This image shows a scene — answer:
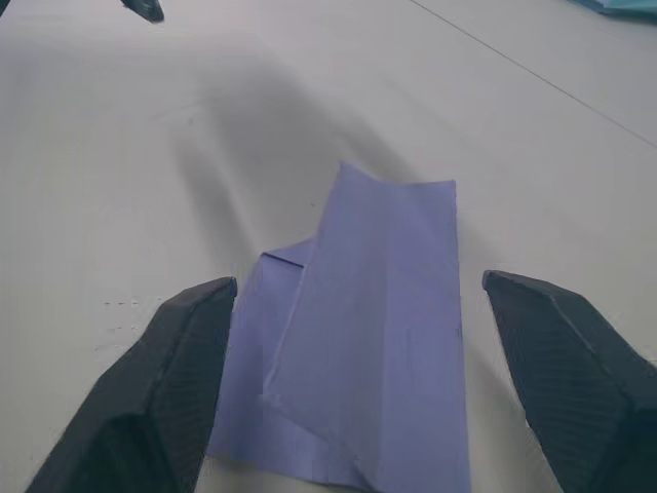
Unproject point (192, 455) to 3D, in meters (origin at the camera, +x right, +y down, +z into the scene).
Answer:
(-0.023, 0.036, 0.067)

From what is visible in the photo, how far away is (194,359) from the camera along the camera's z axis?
0.071 metres

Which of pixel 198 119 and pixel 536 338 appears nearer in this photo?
pixel 536 338

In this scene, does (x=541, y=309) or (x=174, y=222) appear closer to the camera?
(x=541, y=309)

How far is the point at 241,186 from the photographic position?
19.6 centimetres

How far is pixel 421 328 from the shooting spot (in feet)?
0.430

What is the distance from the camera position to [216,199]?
0.188 m

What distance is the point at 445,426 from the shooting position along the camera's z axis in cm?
10.9

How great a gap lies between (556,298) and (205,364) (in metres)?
0.067

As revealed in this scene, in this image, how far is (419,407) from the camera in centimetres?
11.1

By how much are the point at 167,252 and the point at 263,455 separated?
0.092 meters

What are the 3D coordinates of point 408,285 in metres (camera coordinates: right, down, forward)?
(0.028, 0.015, 0.143)

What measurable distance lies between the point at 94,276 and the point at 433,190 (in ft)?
0.491

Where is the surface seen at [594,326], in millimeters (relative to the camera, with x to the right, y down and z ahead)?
(45, 14, 67)

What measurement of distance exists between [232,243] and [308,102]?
0.428 feet

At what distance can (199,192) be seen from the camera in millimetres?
190

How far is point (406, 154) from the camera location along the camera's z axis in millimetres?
222

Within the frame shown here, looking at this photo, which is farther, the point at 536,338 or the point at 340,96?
the point at 340,96

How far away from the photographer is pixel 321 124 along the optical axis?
23.9 centimetres

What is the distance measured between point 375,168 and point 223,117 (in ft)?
0.325

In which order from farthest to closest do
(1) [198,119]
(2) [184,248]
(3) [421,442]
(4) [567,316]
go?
(1) [198,119] → (2) [184,248] → (3) [421,442] → (4) [567,316]

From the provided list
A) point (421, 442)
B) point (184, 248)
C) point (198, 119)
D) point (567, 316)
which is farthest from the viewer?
point (198, 119)

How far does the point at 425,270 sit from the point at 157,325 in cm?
10.3
